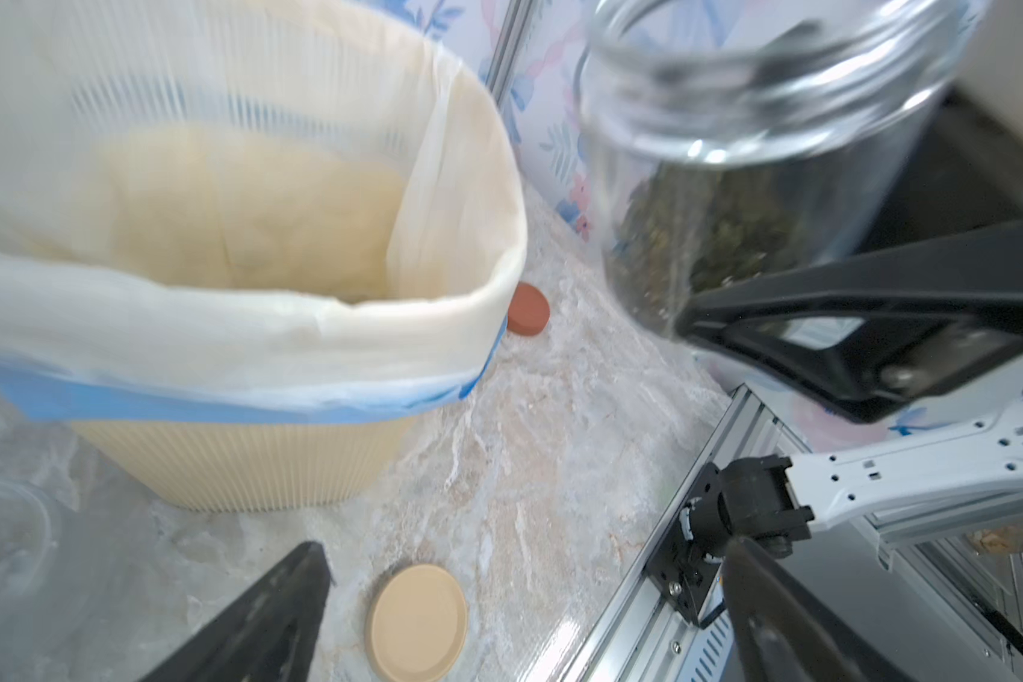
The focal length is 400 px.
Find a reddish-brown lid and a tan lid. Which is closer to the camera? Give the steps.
Reddish-brown lid: at (535, 322), depth ≈ 57.1 cm
Tan lid: at (419, 615), depth ≈ 34.7 cm
Comparison: 34.7 < 57.1
Closer: tan lid
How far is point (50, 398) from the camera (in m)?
0.131
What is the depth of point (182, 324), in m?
0.119
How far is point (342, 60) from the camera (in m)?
0.288
